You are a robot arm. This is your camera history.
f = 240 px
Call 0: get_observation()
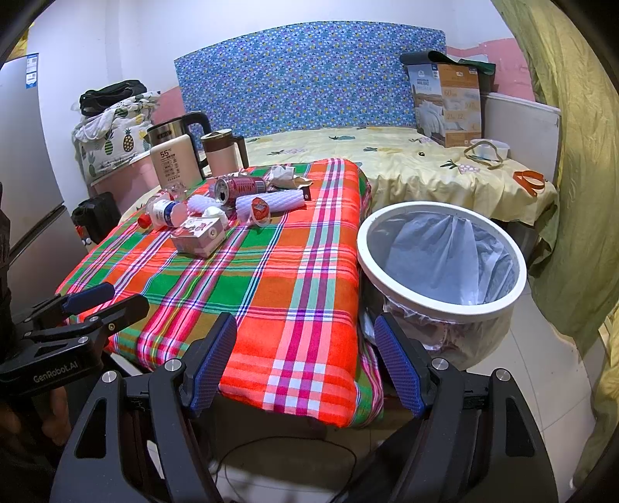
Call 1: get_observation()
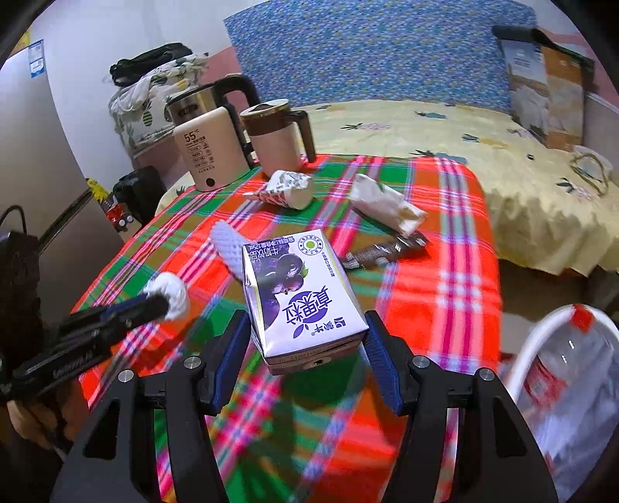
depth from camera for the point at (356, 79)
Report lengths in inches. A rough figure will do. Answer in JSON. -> {"estimate_in": 41}
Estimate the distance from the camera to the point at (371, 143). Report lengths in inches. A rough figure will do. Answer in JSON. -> {"estimate_in": 26}
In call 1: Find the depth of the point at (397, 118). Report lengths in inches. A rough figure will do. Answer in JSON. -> {"estimate_in": 34}
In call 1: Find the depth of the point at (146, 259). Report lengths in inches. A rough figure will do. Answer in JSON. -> {"estimate_in": 13}
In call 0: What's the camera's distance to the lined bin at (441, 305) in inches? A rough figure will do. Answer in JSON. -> {"estimate_in": 8}
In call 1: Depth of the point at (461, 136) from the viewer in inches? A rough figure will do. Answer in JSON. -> {"estimate_in": 25}
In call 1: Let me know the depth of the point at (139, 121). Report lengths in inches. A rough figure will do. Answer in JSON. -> {"estimate_in": 32}
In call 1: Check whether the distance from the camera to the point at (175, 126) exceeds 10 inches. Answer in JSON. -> {"estimate": true}
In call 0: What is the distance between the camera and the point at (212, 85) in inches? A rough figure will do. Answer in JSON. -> {"estimate_in": 50}
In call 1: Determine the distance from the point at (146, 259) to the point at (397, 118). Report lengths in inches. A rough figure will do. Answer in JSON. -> {"estimate_in": 41}
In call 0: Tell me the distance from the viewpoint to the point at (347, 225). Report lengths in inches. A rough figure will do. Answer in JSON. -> {"estimate_in": 13}
